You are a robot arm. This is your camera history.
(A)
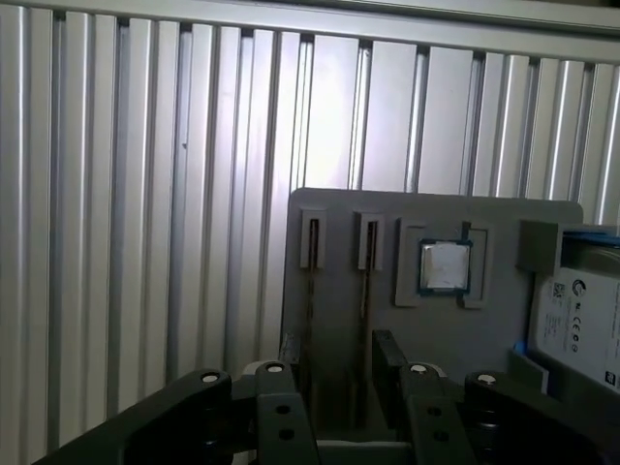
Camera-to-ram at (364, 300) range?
I'd say 10.2 inches.
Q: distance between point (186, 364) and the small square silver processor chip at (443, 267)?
Roughly 7.4 inches.
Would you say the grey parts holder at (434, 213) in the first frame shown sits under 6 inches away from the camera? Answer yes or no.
No
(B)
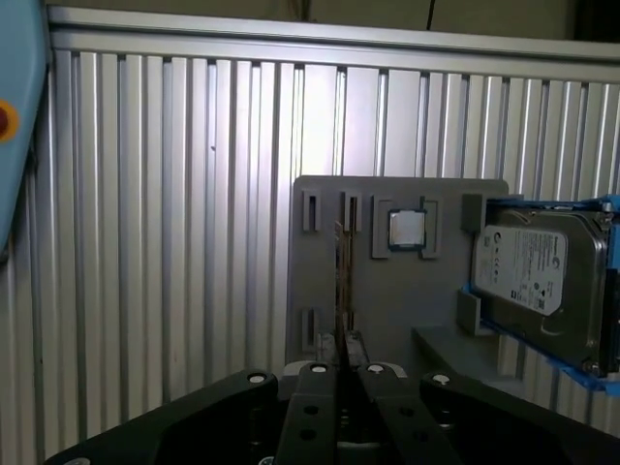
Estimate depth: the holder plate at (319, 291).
Around 14.1 inches.
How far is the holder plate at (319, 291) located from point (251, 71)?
I get 8.3 inches.
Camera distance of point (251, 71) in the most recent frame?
13.6 inches.
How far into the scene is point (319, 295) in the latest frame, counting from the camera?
The depth is 14.1 inches.
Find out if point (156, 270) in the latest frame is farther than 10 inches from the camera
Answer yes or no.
Yes
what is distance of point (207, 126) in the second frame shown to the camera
Somewhere near 13.7 inches.
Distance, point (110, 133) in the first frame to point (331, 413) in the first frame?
approx 9.5 inches
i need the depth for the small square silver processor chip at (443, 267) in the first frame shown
That's 9.9 inches.
